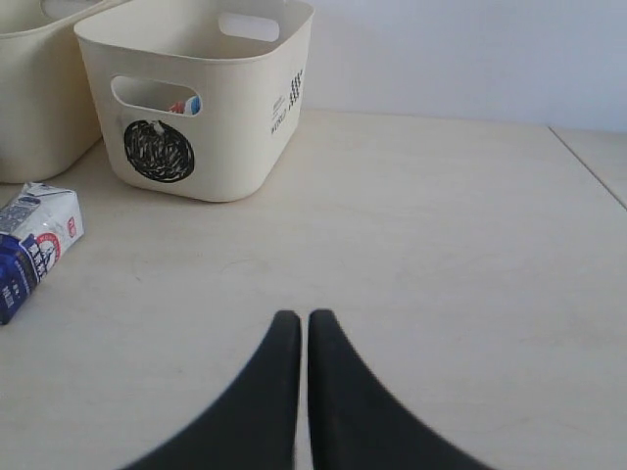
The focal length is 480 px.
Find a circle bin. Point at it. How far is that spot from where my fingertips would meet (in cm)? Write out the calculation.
Where the fingertips would meet: at (309, 343), depth ≈ 12.0 cm
Circle bin: at (229, 136), depth ≈ 41.5 cm
Forward = object depth − fingertip depth = 41.5 − 12.0 = 29.5 cm
Right of the fingertips ≈ -7.0 cm
Down from the fingertips ≈ -9.9 cm
Straight-line distance = √(forward² + right² + down²) = √(29.5² + (-7.0)² + (-9.9)²) = 31.9 cm
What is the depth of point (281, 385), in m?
0.082
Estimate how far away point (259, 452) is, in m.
0.062
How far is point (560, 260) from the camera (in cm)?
43.3
